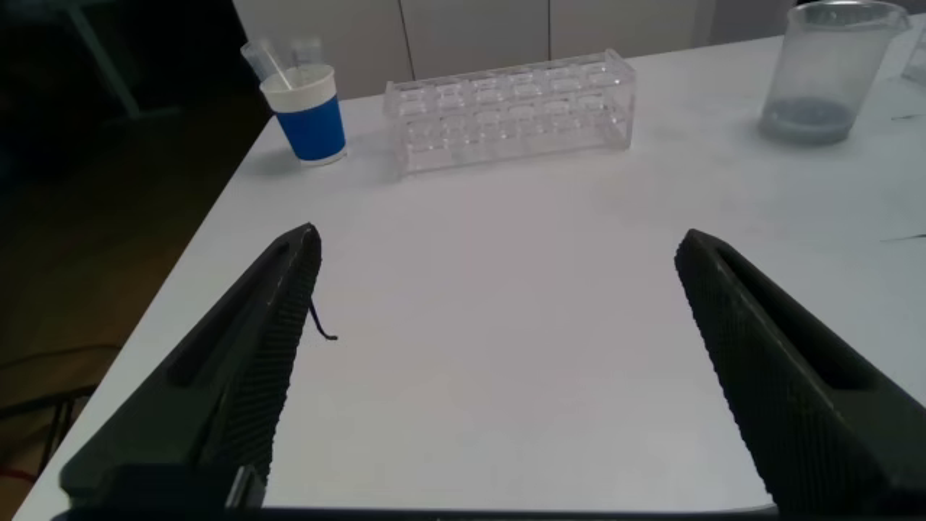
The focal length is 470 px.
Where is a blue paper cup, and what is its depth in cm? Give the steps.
Position in the image: (304, 103)
Edges: (295, 70), (311, 165)
Size in the image = √((311 - 295)² + (165 - 70)²) = 96 px
Real size ≈ 10.0 cm
Distance = focal length × real size / size in the image = 470 × 10.0 / 96 = 49.0 cm
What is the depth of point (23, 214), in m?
2.286
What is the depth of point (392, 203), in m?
0.448
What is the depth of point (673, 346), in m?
0.288
